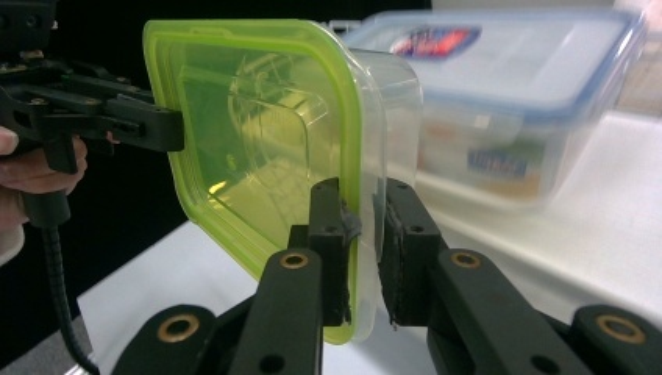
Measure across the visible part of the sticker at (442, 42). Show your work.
Real size ≈ 5.2 cm
Endpoints: (395, 42), (472, 42)
Size in the image = 472 - 395 = 77 px
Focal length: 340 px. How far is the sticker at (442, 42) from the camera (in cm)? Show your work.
Depth = focal length · real size / size in the image = 340 · 5.2 / 77 = 23.0 cm
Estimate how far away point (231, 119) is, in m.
0.174
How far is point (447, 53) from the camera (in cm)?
21.1
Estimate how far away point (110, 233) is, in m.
1.042
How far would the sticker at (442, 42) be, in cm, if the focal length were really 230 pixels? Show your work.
Depth = focal length · real size / size in the image = 230 · 5.2 / 77 = 15.5 cm
